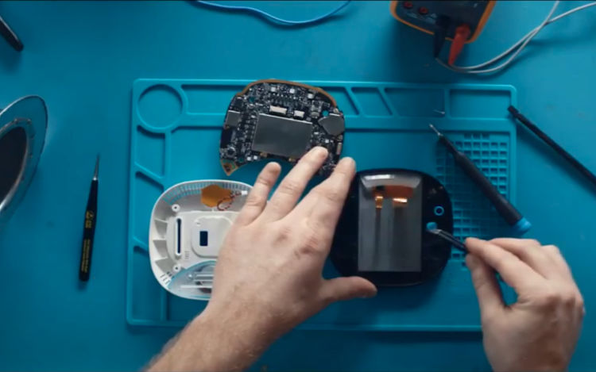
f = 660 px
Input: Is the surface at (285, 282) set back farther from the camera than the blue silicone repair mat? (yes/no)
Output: No.
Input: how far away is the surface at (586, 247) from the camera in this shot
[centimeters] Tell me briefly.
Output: Maybe 73.7 cm.
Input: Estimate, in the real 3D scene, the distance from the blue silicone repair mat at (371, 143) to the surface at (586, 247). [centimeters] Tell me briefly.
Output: About 26.6 cm, straight-line.
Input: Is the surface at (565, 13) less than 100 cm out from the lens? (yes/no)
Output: Yes.
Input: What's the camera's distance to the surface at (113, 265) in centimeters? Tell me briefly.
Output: Roughly 73.6 cm.
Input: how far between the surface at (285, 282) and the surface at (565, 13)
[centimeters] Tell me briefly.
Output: My estimate is 44.4 cm.
